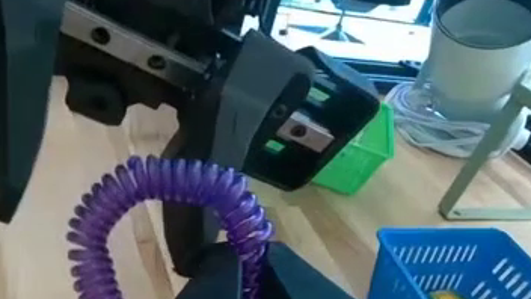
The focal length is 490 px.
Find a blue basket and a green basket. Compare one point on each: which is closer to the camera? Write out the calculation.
Blue basket: at (469, 260), depth ~ 35.8 cm
Green basket: at (367, 153), depth ~ 42.0 cm
Comparison: 35.8 < 42.0
Closer: blue basket
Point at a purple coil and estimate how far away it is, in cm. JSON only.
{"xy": [195, 183], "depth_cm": 10.9}
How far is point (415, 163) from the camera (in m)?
0.534
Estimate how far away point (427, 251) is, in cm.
34.1
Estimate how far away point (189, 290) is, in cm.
8.0
